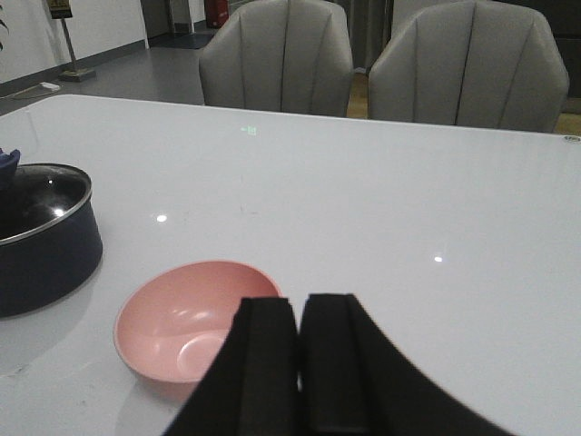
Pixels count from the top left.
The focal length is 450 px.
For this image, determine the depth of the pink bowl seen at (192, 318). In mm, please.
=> 402 mm.
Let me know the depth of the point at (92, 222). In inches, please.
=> Close to 18.9 in.
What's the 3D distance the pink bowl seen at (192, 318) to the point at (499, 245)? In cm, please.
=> ~36.0 cm
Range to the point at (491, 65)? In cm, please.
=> The camera is 117.9 cm from the point at (491, 65).
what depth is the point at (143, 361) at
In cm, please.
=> It's 35.9 cm away.
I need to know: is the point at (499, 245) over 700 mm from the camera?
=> no
